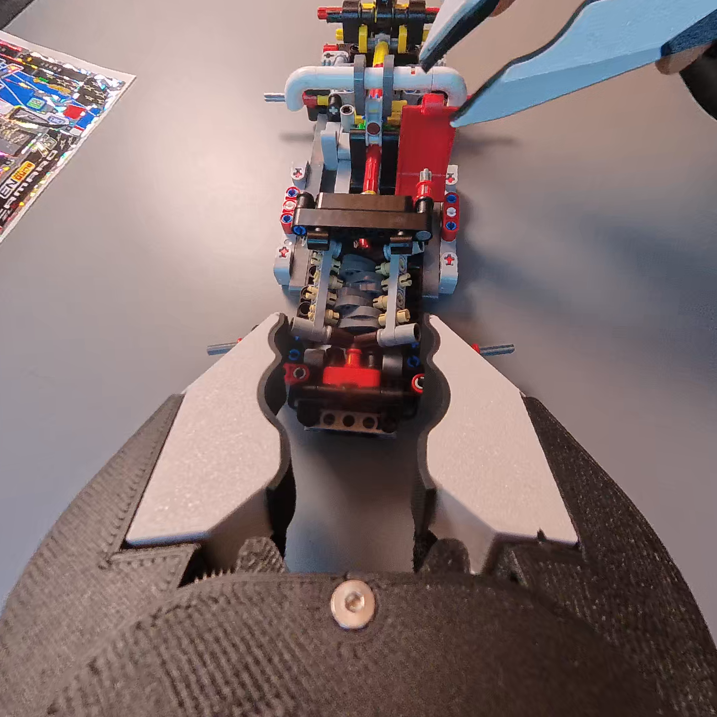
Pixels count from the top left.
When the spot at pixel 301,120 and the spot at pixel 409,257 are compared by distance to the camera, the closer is the spot at pixel 409,257.
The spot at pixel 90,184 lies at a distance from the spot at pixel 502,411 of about 10.3 inches.
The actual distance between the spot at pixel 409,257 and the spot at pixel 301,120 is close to 5.1 inches.
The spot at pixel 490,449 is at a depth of 3.1 inches.
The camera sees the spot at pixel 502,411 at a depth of 3.5 inches.
